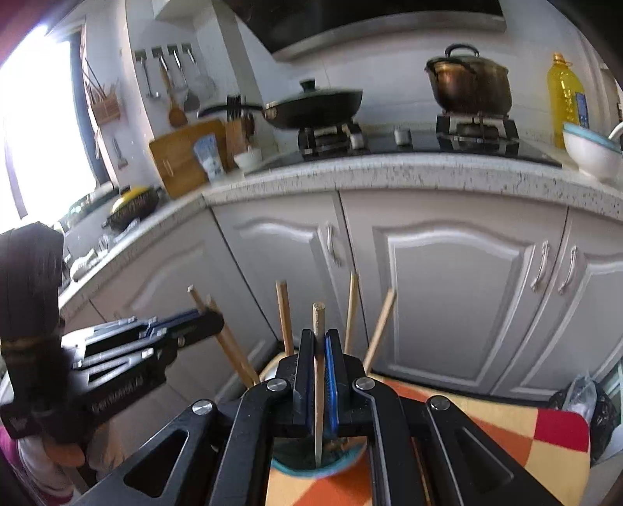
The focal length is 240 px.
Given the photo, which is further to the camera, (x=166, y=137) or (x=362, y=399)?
(x=166, y=137)

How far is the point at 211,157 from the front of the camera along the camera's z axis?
32.46 inches

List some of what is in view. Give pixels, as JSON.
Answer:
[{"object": "dark bag", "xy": [603, 416]}]

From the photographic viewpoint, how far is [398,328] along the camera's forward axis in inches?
23.54

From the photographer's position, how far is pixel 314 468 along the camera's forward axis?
168 mm

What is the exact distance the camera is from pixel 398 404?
0.07 metres

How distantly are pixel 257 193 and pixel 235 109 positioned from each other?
0.24m

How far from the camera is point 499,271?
0.35 metres

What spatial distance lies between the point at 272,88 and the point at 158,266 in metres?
0.92

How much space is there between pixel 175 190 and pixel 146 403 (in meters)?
0.78

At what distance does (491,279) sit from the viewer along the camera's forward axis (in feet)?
1.22

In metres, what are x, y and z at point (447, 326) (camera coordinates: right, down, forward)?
(0.319, 0.120, 0.504)

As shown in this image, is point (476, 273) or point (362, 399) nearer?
point (362, 399)

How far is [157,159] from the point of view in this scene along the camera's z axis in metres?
0.70

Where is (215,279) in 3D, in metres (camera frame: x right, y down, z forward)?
(-0.323, 0.010, 0.748)

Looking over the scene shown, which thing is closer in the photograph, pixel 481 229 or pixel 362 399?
pixel 362 399

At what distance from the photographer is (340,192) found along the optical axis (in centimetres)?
44.1

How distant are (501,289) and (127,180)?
1.38 m
